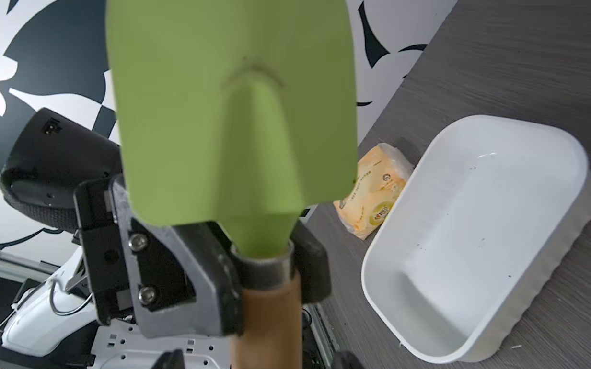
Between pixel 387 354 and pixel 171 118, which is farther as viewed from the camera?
pixel 387 354

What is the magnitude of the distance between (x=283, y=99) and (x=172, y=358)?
0.236 ft

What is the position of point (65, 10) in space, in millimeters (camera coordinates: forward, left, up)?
(466, 357, 252)

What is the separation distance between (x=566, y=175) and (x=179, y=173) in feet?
1.333

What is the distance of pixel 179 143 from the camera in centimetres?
7.4

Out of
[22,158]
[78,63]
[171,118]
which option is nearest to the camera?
[171,118]

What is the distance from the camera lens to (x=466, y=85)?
0.508 m

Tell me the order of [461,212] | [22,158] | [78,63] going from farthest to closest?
[78,63] > [461,212] > [22,158]

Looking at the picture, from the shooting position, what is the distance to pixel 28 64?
0.480 metres

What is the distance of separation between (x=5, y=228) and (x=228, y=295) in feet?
2.427

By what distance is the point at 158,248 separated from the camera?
0.423 feet

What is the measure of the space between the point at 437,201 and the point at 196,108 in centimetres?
41.8

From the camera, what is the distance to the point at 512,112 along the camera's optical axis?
430 millimetres

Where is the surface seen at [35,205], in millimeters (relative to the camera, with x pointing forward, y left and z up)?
(194, 169, -12)

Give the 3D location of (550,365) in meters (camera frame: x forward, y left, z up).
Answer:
(0.312, -0.226, -0.151)

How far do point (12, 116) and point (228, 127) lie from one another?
0.639 meters

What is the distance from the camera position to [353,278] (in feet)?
1.810

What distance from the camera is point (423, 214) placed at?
17.14 inches

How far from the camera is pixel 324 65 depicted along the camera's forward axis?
8.4 centimetres

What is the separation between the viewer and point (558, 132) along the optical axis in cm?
31.9

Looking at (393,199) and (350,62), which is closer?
(350,62)

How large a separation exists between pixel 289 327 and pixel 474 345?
0.284 meters

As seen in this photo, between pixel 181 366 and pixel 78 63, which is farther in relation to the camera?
pixel 78 63
